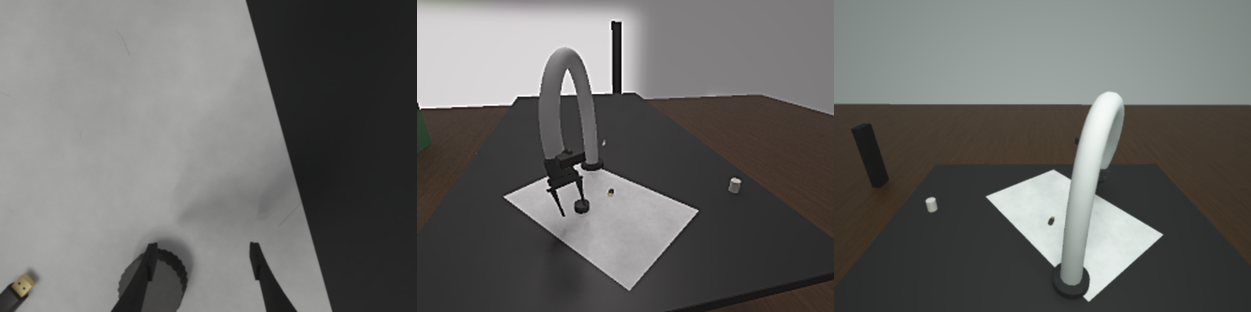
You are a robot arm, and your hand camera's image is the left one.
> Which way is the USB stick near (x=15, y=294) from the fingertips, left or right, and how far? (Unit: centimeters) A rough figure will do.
Close to 14 cm left.
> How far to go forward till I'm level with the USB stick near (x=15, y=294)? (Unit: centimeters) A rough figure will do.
2 cm forward.
